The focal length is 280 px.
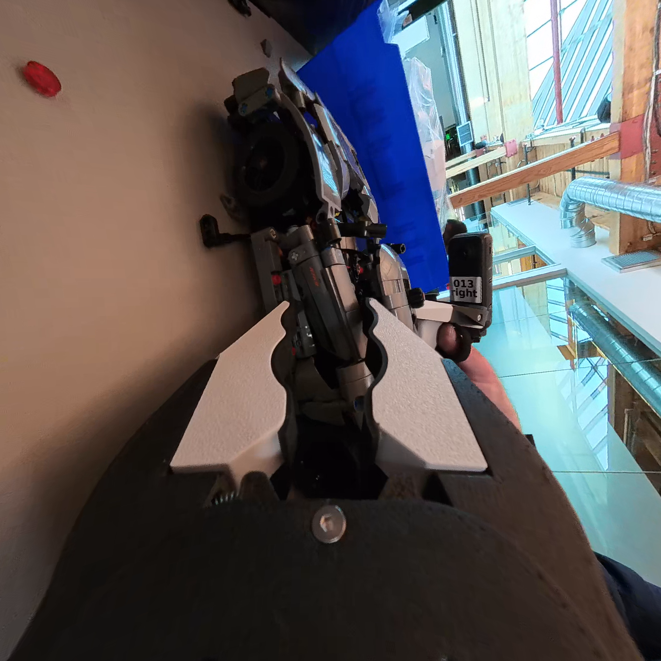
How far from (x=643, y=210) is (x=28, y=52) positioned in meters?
3.586

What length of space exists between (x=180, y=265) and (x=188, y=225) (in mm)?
22

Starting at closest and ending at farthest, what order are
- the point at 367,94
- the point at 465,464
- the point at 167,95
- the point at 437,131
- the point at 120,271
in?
the point at 465,464, the point at 120,271, the point at 167,95, the point at 367,94, the point at 437,131

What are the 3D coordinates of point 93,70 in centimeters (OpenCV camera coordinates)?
(-8.9, -9.8, 10.4)

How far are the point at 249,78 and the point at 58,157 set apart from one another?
10.4 centimetres

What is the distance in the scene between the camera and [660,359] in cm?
256.4

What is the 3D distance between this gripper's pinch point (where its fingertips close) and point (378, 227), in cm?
5.6

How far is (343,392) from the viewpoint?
141 millimetres

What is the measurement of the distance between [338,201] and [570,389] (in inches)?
123.06

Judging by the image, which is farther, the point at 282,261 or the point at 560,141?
the point at 560,141

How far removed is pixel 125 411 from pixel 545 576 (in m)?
0.113

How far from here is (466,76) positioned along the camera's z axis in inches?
188.13

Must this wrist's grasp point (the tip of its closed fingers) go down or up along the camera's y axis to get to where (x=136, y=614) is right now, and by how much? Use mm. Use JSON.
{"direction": "down", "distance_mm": 56}

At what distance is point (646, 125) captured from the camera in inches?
104.98

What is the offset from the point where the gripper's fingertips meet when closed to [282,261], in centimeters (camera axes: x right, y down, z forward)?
(-2.6, -2.2, 0.0)

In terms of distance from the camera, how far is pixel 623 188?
2.559 meters

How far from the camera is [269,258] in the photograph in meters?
0.147

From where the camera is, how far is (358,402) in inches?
5.44

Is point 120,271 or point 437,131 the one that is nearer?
point 120,271

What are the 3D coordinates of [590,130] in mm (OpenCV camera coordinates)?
(3408, -2619, 3634)

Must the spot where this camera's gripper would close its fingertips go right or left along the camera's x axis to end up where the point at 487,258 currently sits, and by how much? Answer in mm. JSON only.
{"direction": "right", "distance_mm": 170}

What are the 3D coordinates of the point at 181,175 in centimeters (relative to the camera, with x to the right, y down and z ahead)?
(-7.1, -7.3, 13.2)

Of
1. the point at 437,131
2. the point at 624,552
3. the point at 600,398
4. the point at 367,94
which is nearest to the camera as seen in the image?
the point at 367,94

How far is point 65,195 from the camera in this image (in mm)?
89

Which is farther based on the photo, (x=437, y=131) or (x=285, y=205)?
(x=437, y=131)

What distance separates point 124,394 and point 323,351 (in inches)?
3.39

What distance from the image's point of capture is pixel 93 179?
97 mm
